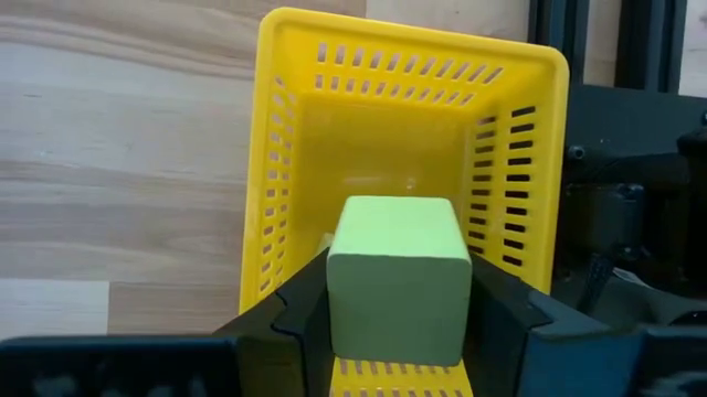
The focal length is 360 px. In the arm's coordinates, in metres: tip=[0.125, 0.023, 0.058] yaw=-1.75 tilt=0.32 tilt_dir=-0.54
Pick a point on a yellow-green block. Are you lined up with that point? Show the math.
Yellow-green block: at (398, 277)
Going straight down, the gripper lands at: (396, 260)
Gap right in the image ~ -0.007 m
Gap up in the image ~ 0.005 m (measured in the arm's xy plane; from this camera angle, the point appears below the landing spot)
Image right, in the arm's axes = (cos(yaw), sin(yaw)) = (cos(-1.75), sin(-1.75)) = (-0.178, -0.984)
Image up, in the arm's axes = (-sin(yaw), cos(yaw)) = (0.984, -0.178)
Move = gap right * image right + gap up * image up = -0.007 * (-0.178, -0.984) + 0.005 * (0.984, -0.178) = (0.006, 0.006) m
Goal = tip + move = (0.125, 0.023) + (0.006, 0.006) = (0.131, 0.029) m
Distance to move = sqrt(0.006**2 + 0.006**2) = 0.008 m
Lined up (within 0.02 m)? 0.008 < 0.02, so yes
